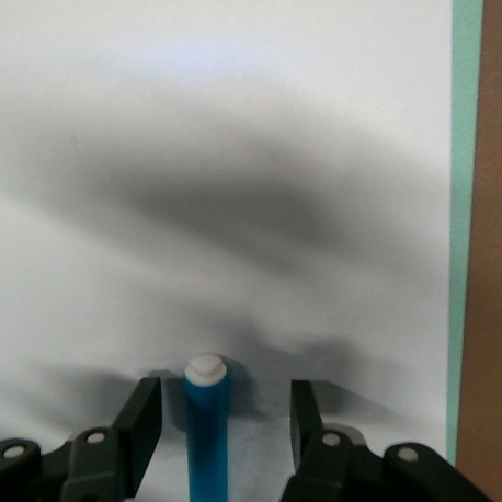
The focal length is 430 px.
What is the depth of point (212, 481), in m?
0.163
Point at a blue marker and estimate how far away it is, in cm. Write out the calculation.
Position in the image: (205, 373)
Endpoints: (187, 432), (226, 432)
Apparent size = 226 − 187 = 39 px
Actual size ≈ 1.4 cm
Distance from the camera = focal length × actual size ÷ apparent size = 430 × 1.4 ÷ 39 = 15.4 cm
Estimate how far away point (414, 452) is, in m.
0.107
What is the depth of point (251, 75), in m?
0.135
